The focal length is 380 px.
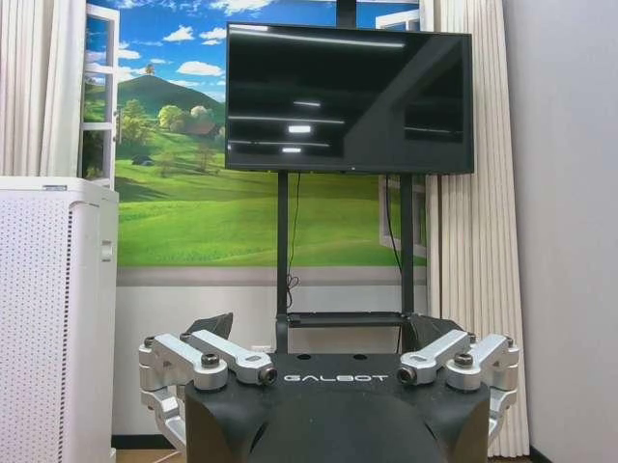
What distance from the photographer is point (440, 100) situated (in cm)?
145.6

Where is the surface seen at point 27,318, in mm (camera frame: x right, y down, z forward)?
(-804, 243, 1090)

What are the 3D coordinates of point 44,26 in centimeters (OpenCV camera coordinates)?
(-104.9, -84.8, 151.9)

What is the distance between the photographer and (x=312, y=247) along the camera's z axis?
1650 millimetres

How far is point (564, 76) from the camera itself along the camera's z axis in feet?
4.330

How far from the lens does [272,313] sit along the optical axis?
64.38 inches

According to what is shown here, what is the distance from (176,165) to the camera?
1.645 m

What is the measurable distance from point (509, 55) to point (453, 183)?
642mm

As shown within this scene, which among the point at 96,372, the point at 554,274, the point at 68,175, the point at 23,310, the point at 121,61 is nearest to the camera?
the point at 23,310

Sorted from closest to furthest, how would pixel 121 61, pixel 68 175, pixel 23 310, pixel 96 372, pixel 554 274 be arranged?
pixel 23 310, pixel 96 372, pixel 554 274, pixel 68 175, pixel 121 61

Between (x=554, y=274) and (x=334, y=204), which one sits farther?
(x=334, y=204)

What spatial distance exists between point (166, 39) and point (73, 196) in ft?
3.084

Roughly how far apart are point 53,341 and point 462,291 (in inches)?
56.61

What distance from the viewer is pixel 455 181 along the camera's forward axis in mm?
1547

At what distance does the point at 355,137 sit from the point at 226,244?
704mm

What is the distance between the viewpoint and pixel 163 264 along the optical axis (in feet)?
5.336

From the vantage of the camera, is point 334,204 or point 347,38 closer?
point 347,38

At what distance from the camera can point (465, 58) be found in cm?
146.9

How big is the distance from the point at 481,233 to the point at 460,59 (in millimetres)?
697

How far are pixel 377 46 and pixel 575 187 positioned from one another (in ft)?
2.864

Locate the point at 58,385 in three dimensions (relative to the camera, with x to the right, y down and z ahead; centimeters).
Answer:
(-71.3, 43.6, 108.9)

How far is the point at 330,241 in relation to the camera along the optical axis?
5.425 ft

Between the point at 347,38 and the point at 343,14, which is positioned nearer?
the point at 347,38
